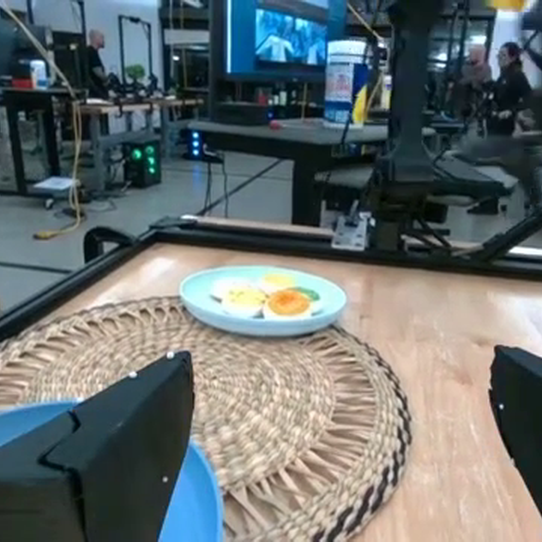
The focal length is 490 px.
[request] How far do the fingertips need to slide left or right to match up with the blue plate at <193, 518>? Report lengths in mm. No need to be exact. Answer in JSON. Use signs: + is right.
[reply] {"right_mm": -62}
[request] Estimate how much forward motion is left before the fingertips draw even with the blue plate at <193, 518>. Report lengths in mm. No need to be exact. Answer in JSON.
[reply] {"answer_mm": 98}
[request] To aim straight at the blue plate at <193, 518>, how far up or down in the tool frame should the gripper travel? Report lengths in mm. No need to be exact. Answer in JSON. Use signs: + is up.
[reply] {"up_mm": -150}
